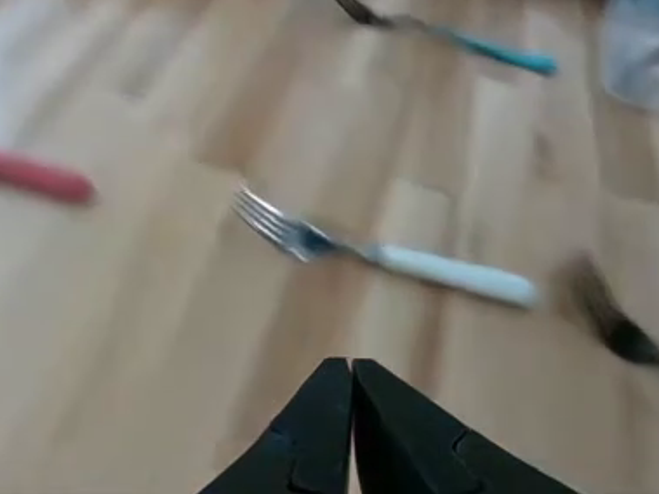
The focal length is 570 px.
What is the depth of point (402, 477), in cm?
7.1
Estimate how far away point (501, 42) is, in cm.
47.5
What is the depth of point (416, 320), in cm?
29.5
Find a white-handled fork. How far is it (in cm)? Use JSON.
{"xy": [289, 232], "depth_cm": 32.1}
